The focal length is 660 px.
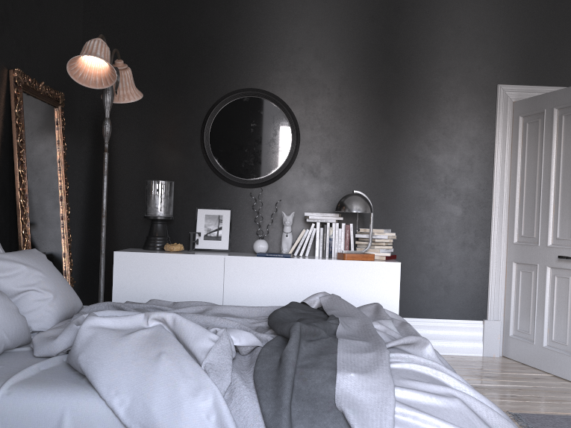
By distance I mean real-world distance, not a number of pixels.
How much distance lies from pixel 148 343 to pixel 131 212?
3.77 meters

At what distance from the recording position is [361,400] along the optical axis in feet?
7.44

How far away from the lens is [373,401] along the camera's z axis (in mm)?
2263

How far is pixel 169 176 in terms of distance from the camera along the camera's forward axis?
20.3ft

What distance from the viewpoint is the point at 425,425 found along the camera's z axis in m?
2.23

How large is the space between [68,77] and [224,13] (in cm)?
153

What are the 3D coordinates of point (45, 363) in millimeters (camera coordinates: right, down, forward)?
(-963, 602, 2656)

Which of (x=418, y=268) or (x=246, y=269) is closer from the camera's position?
(x=246, y=269)

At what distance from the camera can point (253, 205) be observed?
5.79 metres

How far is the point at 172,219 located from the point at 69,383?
358 centimetres

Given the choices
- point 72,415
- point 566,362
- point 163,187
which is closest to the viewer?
point 72,415

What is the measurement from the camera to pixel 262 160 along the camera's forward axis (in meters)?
6.14

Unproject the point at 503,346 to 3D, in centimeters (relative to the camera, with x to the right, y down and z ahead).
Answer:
(203, 124, 614)

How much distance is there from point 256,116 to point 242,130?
0.18 m

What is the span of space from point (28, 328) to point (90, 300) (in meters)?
3.23

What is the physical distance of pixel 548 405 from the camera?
14.8ft

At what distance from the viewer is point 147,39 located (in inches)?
243

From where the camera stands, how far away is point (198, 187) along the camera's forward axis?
6177mm

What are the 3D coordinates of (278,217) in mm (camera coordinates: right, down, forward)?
(-69, 32, 6172)

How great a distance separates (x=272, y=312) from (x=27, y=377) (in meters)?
1.27

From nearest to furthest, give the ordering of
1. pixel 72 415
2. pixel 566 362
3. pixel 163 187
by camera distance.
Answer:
pixel 72 415
pixel 566 362
pixel 163 187

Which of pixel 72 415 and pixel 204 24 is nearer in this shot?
pixel 72 415

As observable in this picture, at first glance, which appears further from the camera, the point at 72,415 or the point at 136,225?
the point at 136,225
